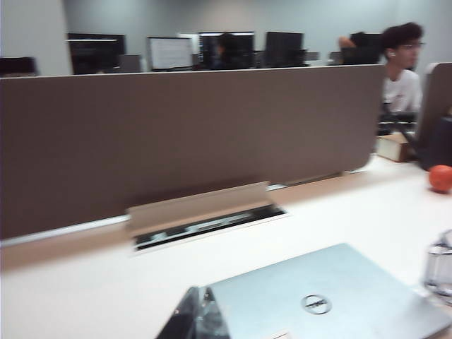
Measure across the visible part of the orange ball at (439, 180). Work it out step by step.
Physical size ≈ 8.3 cm
Endpoints: (439, 165), (439, 193)
Size in the image = 193 - 165 = 28 px
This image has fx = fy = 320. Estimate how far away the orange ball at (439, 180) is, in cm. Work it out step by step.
Depth = focal length * physical size / size in the image = 320 * 8.3 / 28 = 94.9 cm
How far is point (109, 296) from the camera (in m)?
0.549
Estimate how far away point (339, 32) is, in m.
5.570
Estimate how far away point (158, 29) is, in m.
5.237
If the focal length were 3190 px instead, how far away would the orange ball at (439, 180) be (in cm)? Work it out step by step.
Depth = focal length * physical size / size in the image = 3190 * 8.3 / 28 = 945.6 cm
